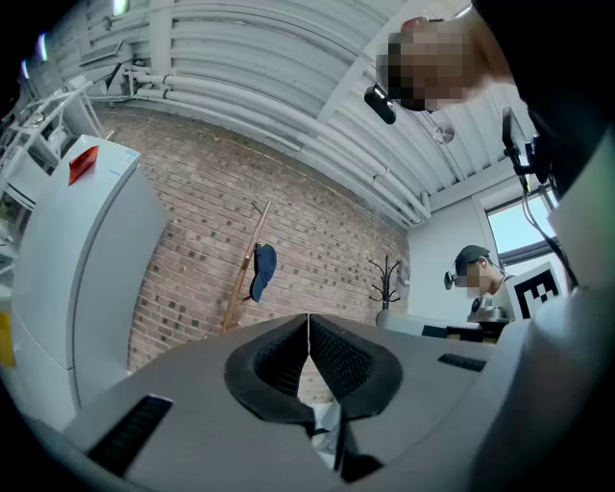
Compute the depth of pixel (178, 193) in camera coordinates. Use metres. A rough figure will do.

0.8 m

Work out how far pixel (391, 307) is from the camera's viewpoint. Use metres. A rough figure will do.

1.5 m

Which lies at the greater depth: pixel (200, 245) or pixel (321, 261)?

pixel (321, 261)

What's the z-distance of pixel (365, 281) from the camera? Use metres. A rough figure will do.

1.4 m

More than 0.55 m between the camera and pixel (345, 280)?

yep

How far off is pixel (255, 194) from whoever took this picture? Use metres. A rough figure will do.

1.1 m

